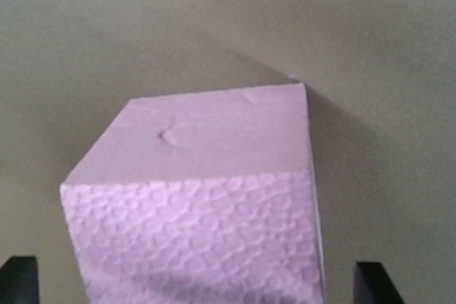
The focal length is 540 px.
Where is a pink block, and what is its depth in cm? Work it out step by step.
Pixel: (191, 214)
Edges: (76, 254), (318, 231)
Apparent size = sqrt((318 - 76)^2 + (254 - 231)^2) = 243 px
Physical size ≈ 6.0 cm
Distance = focal length * physical size / apparent size = 540 * 6.0 / 243 = 13.3 cm
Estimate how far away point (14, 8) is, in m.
0.181
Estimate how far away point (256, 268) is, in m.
0.127
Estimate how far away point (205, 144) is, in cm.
14.0
